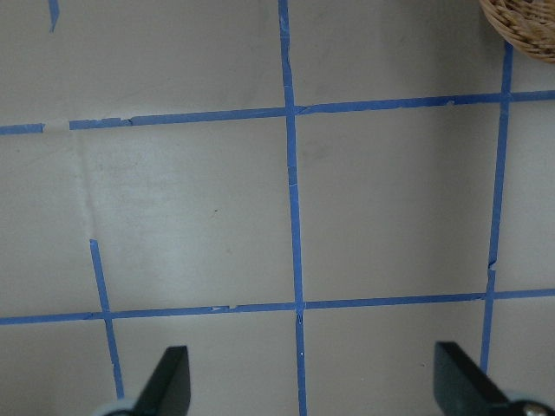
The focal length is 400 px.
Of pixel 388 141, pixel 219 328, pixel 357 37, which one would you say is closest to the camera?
pixel 357 37

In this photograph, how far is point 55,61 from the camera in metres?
0.434

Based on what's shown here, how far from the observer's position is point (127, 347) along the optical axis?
1.719 feet

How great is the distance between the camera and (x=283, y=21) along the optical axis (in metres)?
0.421

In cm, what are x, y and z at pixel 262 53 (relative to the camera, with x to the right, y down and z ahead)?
(-2.2, -16.3, 42.9)

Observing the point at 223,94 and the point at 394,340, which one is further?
the point at 394,340

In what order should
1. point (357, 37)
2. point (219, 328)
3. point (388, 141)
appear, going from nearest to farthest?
point (357, 37) < point (388, 141) < point (219, 328)

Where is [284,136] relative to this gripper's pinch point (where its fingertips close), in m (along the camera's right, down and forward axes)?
(-0.009, -0.138, 0.292)

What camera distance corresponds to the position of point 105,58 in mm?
433

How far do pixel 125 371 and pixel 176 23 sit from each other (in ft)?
1.441

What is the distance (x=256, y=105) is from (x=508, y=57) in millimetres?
276

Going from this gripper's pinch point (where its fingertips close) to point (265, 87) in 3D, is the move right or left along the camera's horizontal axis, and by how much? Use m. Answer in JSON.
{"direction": "left", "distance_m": 0.029}

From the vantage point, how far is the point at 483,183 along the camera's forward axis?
0.463 meters

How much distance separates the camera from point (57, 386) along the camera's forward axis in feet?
1.774

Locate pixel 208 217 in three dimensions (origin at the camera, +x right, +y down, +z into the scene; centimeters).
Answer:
(-8.8, 1.4, 47.7)

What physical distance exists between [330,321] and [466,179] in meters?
0.237

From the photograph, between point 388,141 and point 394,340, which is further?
point 394,340

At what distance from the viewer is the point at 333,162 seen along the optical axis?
459 mm

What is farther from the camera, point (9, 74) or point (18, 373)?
point (18, 373)

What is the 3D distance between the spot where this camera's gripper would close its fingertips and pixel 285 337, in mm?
374

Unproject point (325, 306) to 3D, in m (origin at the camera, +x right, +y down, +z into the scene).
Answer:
(0.054, 0.128, 0.505)

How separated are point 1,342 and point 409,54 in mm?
620

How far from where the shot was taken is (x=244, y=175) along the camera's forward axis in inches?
18.24

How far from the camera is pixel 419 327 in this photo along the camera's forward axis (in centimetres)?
51.2

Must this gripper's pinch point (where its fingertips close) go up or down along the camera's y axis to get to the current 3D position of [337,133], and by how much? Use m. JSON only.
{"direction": "up", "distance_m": 0.140}

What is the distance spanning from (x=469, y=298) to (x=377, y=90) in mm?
282

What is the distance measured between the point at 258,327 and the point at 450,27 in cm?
41.2
